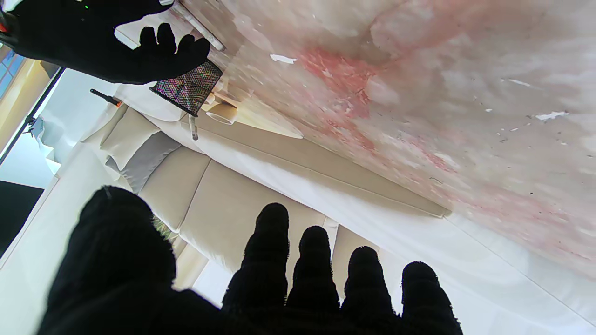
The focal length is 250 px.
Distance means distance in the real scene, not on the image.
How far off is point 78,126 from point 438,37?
2.121 metres

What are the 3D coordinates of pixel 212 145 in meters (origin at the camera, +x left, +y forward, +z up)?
(0.259, 0.736, 0.075)

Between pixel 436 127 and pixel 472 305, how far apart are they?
37.1 cm

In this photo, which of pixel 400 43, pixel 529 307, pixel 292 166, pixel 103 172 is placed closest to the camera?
pixel 400 43

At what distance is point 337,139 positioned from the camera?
0.456 metres

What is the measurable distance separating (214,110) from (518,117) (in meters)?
0.807

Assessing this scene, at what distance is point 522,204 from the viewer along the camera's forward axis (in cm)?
26.2

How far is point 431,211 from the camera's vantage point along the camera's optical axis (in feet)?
1.635

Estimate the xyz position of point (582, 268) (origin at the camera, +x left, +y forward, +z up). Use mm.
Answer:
(-391, 344, -135)

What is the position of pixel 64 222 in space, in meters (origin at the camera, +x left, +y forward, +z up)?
(0.727, 0.771, -0.156)

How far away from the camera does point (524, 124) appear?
0.148 m

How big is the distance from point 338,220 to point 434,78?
0.419 m

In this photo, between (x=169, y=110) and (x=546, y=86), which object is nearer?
(x=546, y=86)

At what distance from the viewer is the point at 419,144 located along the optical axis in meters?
0.266

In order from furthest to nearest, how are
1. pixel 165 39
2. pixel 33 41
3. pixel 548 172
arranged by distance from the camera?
pixel 165 39 > pixel 33 41 > pixel 548 172

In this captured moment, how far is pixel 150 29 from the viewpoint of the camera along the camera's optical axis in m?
0.301

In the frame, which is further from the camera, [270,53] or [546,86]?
[270,53]

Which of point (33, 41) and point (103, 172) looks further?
point (103, 172)

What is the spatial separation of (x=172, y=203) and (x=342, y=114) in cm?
59.8

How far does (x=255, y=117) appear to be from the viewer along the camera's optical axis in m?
0.705

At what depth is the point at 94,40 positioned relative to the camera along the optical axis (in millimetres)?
233

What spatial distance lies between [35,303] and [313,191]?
873 millimetres

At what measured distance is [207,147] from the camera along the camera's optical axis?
29.12 inches
